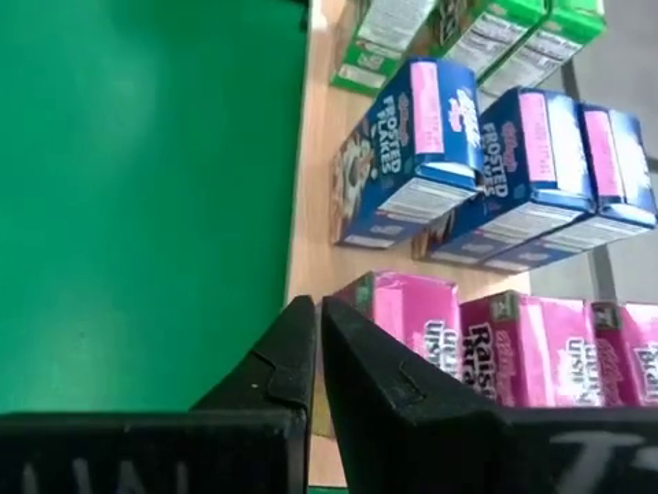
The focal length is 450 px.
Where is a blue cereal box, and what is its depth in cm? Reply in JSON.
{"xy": [406, 163], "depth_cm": 22.6}
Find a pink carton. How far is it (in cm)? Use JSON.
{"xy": [650, 372], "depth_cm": 20.8}
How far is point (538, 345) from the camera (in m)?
0.199
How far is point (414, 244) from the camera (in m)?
0.333
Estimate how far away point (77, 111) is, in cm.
35.4
